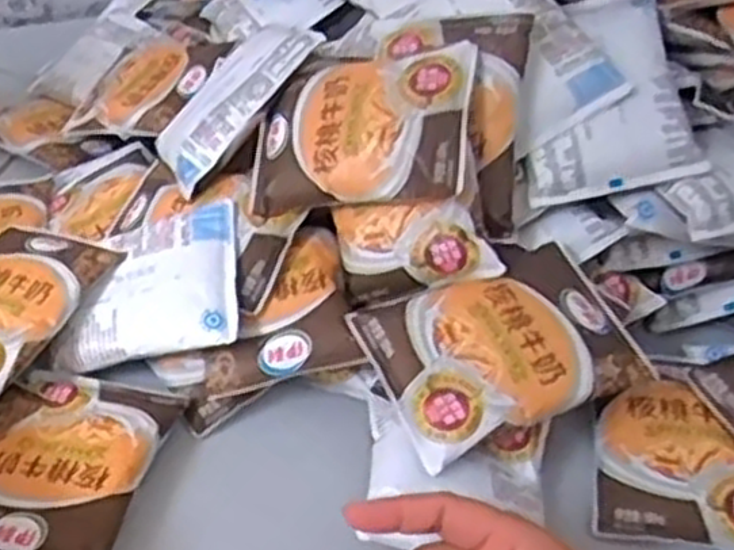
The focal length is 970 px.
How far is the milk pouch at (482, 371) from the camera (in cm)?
52.5
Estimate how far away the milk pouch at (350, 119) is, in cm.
57.8
